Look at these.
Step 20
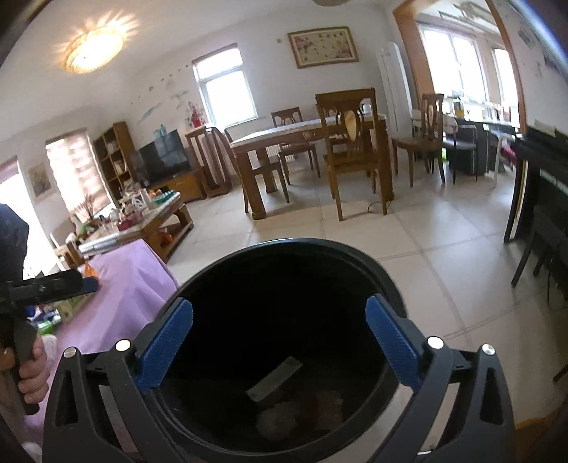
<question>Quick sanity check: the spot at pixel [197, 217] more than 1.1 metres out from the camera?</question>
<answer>Yes</answer>
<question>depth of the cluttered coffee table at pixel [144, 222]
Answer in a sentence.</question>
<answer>From where the picture was taken, the cluttered coffee table at pixel [144, 222] is about 1.69 metres away.</answer>
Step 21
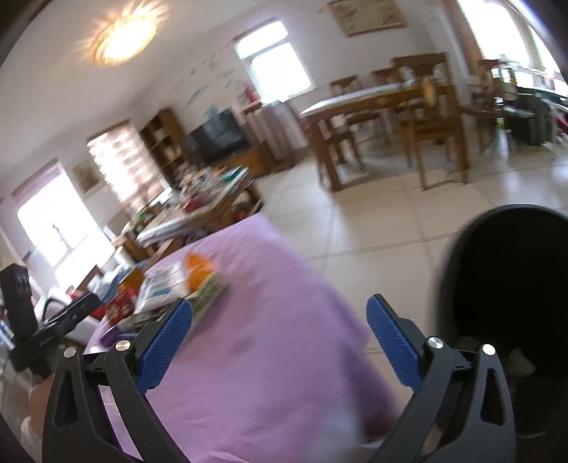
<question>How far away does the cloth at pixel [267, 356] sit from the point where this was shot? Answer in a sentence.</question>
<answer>In this image, the depth of the cloth at pixel [267, 356] is roughly 0.17 metres.</answer>
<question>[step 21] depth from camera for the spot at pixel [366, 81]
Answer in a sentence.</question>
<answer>Measured from the camera, the spot at pixel [366, 81] is 2.22 metres away.</answer>
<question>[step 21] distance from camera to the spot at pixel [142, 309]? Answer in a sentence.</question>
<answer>The distance between the lens and the spot at pixel [142, 309] is 0.29 metres.</answer>
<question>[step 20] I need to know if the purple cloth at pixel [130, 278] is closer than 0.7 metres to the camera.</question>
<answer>Yes</answer>
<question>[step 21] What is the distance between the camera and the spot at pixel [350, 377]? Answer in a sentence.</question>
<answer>The camera depth at the spot at pixel [350, 377] is 0.14 metres.</answer>
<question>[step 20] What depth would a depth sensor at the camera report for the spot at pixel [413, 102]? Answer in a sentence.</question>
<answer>From where the picture was taken, the spot at pixel [413, 102] is about 2.14 metres away.</answer>
